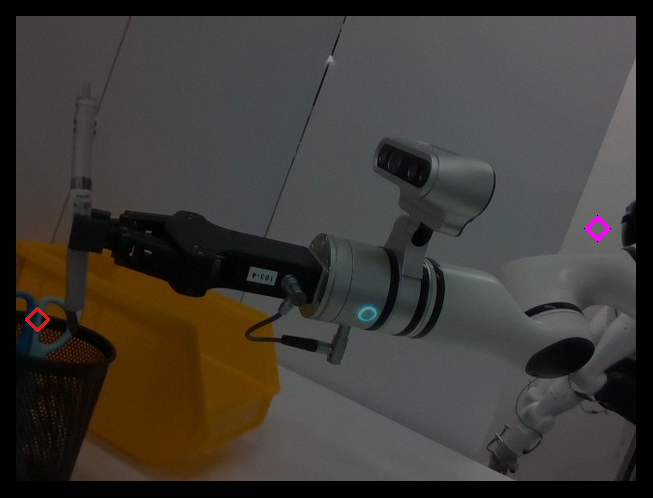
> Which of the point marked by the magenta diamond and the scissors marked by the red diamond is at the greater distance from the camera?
point marked by the magenta diamond
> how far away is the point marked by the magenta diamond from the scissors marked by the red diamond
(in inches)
92.6
